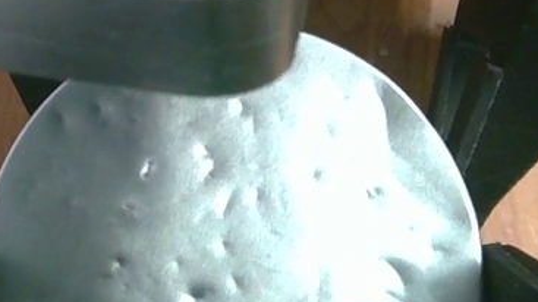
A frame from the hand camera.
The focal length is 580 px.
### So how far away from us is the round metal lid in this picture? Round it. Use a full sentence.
In camera coordinates, the round metal lid has a depth of 9 centimetres.

